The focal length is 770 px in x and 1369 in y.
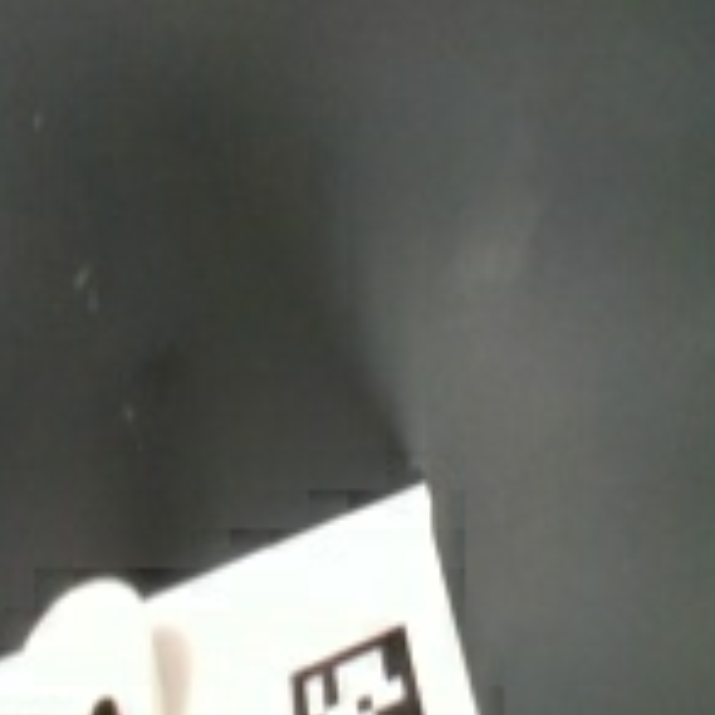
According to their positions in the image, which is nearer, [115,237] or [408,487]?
[115,237]

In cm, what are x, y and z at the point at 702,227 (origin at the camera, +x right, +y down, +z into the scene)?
(6.6, -1.4, 14.5)

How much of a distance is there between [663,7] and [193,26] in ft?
0.26

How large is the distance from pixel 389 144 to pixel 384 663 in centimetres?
4.9

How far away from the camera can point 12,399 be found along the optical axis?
13.2cm

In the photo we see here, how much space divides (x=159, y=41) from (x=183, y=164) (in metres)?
0.01

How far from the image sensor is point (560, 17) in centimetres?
13.0

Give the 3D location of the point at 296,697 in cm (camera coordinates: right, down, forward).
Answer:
(-1.0, 3.0, 12.3)

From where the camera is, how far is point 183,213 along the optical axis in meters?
0.13

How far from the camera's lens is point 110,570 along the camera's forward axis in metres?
0.14

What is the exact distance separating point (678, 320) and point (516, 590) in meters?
0.04

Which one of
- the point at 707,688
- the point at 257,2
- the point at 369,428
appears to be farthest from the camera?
the point at 707,688

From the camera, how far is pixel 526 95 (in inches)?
5.22

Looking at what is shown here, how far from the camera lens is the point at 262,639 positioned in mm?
134

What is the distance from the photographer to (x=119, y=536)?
14.2 cm

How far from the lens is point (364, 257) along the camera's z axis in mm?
135

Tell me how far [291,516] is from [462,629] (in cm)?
4.0

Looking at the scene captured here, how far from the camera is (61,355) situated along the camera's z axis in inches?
5.16

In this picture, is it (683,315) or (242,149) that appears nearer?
(242,149)

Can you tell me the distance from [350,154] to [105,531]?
5.8 centimetres

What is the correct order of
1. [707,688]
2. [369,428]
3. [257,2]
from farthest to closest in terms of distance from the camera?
[707,688] > [369,428] > [257,2]

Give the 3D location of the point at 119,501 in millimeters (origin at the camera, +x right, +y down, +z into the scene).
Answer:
(-42, 14, 140)

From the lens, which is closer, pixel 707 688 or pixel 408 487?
pixel 408 487
